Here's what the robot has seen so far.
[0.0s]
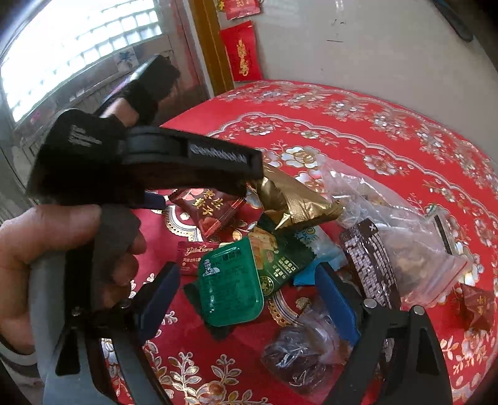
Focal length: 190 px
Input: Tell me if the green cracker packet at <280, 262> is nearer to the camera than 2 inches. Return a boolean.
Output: False
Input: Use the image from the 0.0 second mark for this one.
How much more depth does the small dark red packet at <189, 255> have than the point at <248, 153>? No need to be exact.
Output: 2 inches.
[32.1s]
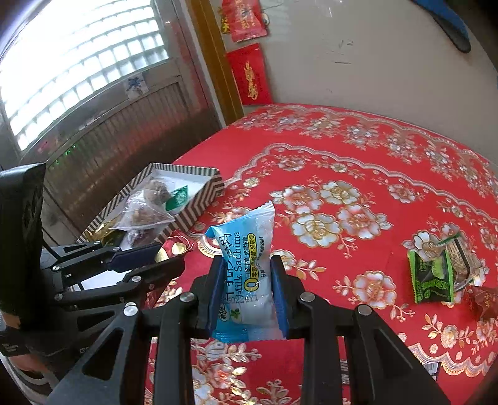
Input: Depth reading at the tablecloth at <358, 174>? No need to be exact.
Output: 11 inches.
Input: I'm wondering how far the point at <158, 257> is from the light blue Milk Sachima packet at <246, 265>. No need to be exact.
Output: 4 inches.
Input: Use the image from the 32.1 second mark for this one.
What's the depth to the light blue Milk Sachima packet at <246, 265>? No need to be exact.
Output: 4 inches.
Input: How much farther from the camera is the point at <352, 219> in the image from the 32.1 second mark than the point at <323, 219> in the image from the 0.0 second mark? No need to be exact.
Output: 5 inches.
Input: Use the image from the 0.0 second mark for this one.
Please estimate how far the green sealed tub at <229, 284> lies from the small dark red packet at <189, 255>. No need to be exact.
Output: 3 inches.
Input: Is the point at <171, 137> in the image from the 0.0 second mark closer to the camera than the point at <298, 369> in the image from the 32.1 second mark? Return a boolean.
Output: True
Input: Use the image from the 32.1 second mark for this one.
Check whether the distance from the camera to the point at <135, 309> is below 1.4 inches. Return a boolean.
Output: False
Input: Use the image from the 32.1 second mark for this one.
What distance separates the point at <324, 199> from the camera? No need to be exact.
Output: 10 inches.
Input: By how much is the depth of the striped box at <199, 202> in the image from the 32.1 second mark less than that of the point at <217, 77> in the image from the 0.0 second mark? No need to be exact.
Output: 15 inches.
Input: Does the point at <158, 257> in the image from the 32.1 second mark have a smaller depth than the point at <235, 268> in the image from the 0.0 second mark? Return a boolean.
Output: False
